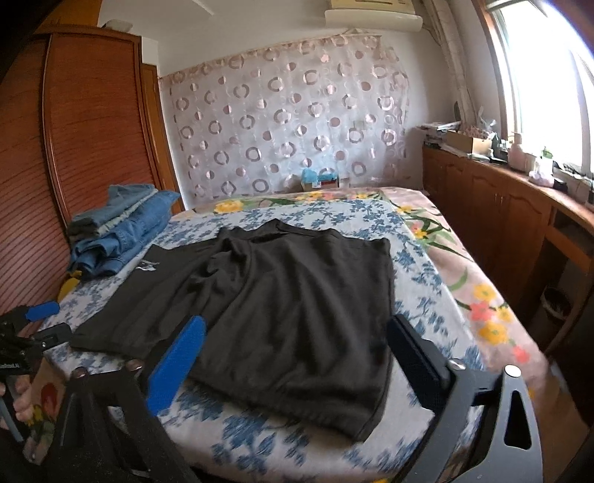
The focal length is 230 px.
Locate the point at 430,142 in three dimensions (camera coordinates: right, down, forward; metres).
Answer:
(1.193, -1.006, 1.605)

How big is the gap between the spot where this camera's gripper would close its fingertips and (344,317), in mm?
81

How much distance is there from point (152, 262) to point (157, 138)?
7.002 feet

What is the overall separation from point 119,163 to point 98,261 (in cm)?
88.3

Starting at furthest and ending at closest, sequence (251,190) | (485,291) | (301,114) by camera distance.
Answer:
(251,190)
(301,114)
(485,291)

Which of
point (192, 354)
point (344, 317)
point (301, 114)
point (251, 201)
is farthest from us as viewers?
point (301, 114)

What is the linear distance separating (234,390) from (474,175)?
1636 mm

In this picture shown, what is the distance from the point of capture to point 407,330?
89mm

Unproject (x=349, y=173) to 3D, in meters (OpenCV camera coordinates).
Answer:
(0.496, -0.746, 1.948)

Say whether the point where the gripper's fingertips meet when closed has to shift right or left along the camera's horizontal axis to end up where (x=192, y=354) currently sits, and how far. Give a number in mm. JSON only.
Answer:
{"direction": "left", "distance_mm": 48}

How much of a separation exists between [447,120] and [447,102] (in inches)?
7.25

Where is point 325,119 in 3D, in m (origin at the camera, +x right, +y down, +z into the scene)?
(0.262, -1.180, 1.738)

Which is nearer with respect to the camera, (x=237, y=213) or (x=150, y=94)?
(x=237, y=213)

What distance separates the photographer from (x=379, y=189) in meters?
1.37

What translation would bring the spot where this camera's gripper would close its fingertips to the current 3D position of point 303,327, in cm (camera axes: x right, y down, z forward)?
(0.6, 2.4, 6.5)

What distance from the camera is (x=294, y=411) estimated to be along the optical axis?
13.1cm

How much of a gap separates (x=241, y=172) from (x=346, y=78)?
129.4 cm

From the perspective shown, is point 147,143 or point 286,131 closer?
point 147,143

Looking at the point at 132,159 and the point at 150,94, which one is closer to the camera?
the point at 132,159

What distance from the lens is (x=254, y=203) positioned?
1.33 meters

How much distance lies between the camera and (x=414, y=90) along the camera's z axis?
4.741ft

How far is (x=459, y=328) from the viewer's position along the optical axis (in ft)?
0.55

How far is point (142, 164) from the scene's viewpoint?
3.436 ft

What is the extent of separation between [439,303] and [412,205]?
1059 mm

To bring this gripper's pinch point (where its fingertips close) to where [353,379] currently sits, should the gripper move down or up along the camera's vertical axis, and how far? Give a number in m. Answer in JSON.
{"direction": "down", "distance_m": 0.050}

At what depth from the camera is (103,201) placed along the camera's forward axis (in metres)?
0.79

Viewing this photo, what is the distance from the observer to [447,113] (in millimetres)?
1480
